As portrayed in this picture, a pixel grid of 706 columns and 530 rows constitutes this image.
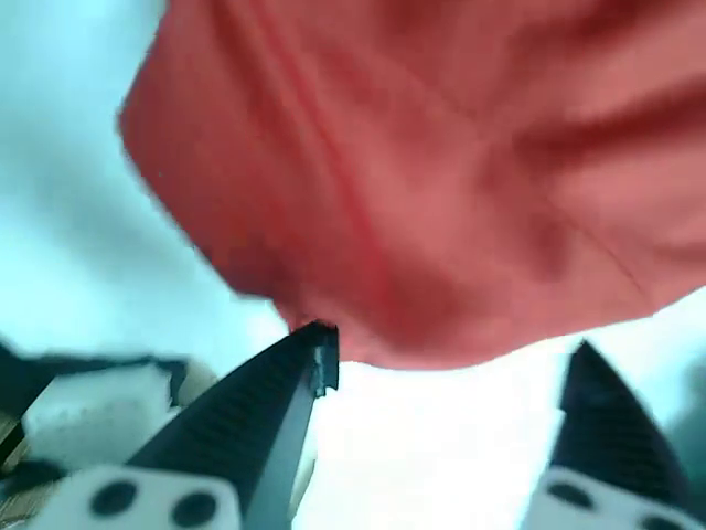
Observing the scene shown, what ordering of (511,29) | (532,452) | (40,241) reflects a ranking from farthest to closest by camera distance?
(532,452) > (40,241) > (511,29)

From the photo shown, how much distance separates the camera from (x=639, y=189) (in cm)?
12.9

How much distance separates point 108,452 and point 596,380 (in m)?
0.177

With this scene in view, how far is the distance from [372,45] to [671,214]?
0.090 meters

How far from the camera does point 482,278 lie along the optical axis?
0.143m

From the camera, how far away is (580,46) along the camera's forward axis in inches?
4.50

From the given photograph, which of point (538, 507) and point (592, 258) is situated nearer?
point (538, 507)

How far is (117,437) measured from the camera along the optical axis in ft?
0.617

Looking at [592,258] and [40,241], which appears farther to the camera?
[40,241]

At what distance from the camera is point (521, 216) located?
13.7 cm

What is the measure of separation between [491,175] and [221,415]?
0.293 feet

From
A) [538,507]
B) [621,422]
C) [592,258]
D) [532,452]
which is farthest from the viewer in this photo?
[532,452]

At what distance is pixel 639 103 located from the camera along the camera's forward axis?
0.398ft

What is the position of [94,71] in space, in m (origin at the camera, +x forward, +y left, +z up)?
(0.133, 0.072, 0.052)

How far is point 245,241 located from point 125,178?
41 mm

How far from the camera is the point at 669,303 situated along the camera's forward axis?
0.477ft

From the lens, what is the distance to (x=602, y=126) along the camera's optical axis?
12.5 centimetres

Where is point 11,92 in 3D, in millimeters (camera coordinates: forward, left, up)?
(138, 98, 48)

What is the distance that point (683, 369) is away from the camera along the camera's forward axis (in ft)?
0.529

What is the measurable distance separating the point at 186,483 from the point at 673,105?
13.2cm

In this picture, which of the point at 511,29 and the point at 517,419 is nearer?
the point at 511,29

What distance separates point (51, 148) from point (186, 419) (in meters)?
0.101

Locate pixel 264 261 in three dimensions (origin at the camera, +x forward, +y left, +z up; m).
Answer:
(0.149, 0.030, 0.001)
